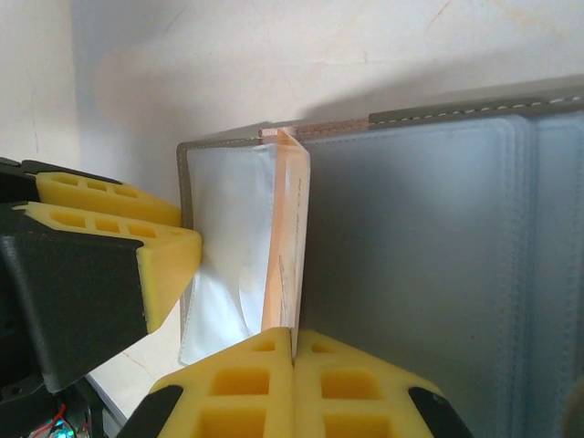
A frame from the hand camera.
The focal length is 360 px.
- Would the fingertips end up short of the orange card @ 285,246 if the gripper moved forward exactly 2.1 inches? Yes or no?
- no
- To bring the orange card @ 285,246 to the open holder @ 411,274, should the robot move it toward the left or the right side of the image?
- right
